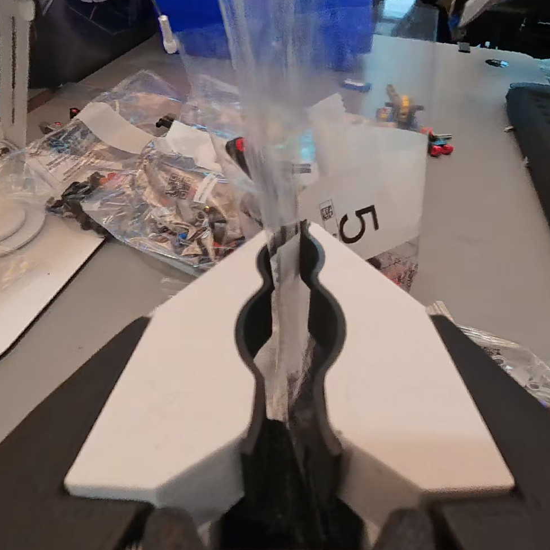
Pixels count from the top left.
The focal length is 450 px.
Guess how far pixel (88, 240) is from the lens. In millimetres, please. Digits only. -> 321
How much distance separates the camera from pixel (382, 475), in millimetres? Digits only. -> 65
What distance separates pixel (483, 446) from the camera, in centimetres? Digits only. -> 6.7
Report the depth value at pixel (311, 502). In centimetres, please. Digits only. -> 18.6
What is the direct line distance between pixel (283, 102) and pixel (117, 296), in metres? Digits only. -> 0.196
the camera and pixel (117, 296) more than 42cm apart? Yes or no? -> No.
